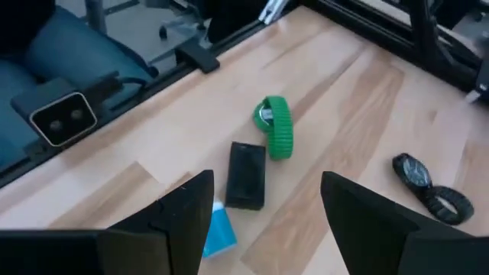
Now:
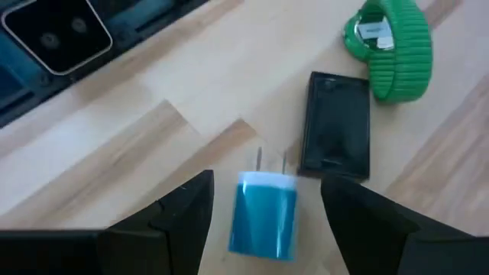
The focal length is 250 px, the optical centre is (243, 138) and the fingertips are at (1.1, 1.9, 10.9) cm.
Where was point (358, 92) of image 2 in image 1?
[259, 153]
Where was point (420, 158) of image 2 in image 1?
[295, 192]
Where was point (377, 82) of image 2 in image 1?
[270, 147]
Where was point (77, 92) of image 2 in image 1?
[65, 158]
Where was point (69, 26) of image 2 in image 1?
[69, 115]
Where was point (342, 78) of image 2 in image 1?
[250, 146]
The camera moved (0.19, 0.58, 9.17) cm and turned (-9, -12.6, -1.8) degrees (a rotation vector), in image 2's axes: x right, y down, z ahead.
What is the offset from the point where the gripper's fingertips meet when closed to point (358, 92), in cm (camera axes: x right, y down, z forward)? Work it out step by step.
Match in image 1: (259, 153)
Lens distortion: small
Without the rotation = (259, 153) rotated by (9, 12.6, 1.8) degrees = (316, 115)
Shift in x = 316 - 358 = -42 px
Pixels from centre = 316 - 243 = 73 px
Depth = (focal length * move right - pixels from centre * move ahead) / shift = (250 * 0.19 - 73 * 9.17) / (-42) = (47.5 - 669.41) / (-42) = -621.91 / (-42) = 14.8 cm
Right of the camera = (x - centre x) * depth / focal length = (358 - 243) * 14.8 / 250 = 6.8 cm
Down from the camera = (y - centre y) * depth / focal length = (92 - 138) * 14.8 / 250 = -2.7 cm
Offset = (right, down, depth) - fingertips = (6.8, -2.7, 14.8) - (1.1, 1.9, 10.9) = (5.7, -4.6, 3.9) cm
Between the fingers? no
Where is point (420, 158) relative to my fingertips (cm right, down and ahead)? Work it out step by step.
Match in image 1: (295, 192)
Lens distortion: small
Without the rotation = (295, 192) rotated by (9, 12.6, 1.8) degrees = (353, 157)
Shift in x = 353 - 420 = -67 px
Pixels from centre = 353 - 243 = 110 px
Depth = (focal length * move right - pixels from centre * move ahead) / shift = (250 * 0.19 - 110 * 9.17) / (-67) = (47.5 - 1008.7) / (-67) = -961.2 / (-67) = 14.3 cm
Right of the camera = (x - centre x) * depth / focal length = (420 - 243) * 14.3 / 250 = 10.1 cm
Down from the camera = (y - centre y) * depth / focal length = (158 - 138) * 14.3 / 250 = 1.1 cm
Offset = (right, down, depth) - fingertips = (10.1, 1.1, 14.3) - (1.1, 1.9, 10.9) = (9.0, -0.8, 3.4) cm
Between the fingers? no
